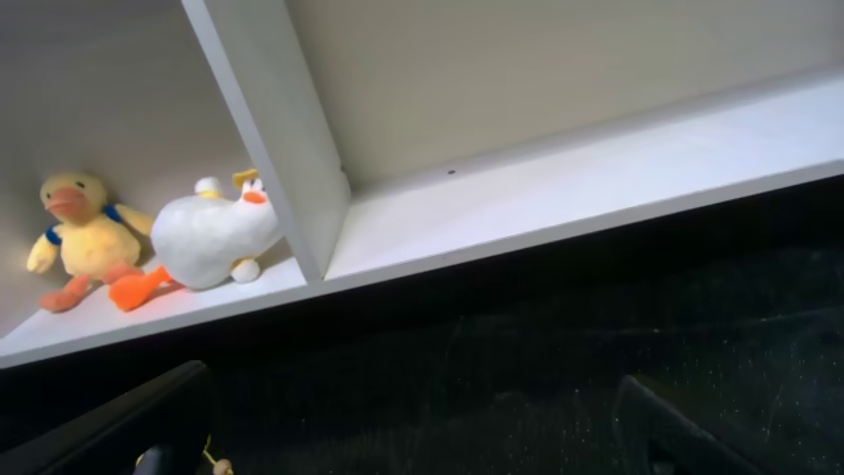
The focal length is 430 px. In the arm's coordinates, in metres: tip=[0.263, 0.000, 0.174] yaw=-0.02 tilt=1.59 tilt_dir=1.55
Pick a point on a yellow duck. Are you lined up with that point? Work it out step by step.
Yellow duck: at (92, 238)
Going straight down, the gripper lands: below the picture
Offset right in the picture ≈ -0.340 m
Offset up in the picture ≈ 0.285 m
Picture right, in the arm's axes = (cos(yaw), sin(yaw)) = (cos(-0.02), sin(-0.02)) = (1.000, -0.020)
Picture up, in the arm's axes = (-sin(yaw), cos(yaw)) = (0.020, 1.000)
Move = offset right * picture right + offset up * picture up = -0.340 * (1.000, -0.020) + 0.285 * (0.020, 1.000) = (-0.334, 0.292) m
Target = tip + move = (0.263, 0.000) + (-0.334, 0.292) = (-0.071, 0.292) m
Distance to move = sqrt((-0.334)^2 + 0.292^2) = 0.444 m
Lined up (within 0.02 m)? 0.444 >= 0.02, so no
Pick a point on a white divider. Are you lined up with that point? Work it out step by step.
White divider: at (244, 27)
Going straight down, the gripper lands: below the picture
Offset right in the picture ≈ -0.101 m
Offset up in the picture ≈ 0.250 m
Picture right, in the arm's axes = (cos(yaw), sin(yaw)) = (cos(-0.02), sin(-0.02)) = (1.000, -0.020)
Picture up, in the arm's axes = (-sin(yaw), cos(yaw)) = (0.020, 1.000)
Move = offset right * picture right + offset up * picture up = -0.101 * (1.000, -0.020) + 0.250 * (0.020, 1.000) = (-0.096, 0.252) m
Target = tip + move = (0.263, 0.000) + (-0.096, 0.252) = (0.167, 0.252) m
Distance to move = sqrt((-0.096)^2 + 0.252^2) = 0.270 m
Lined up (within 0.02 m)? 0.270 >= 0.02, so no
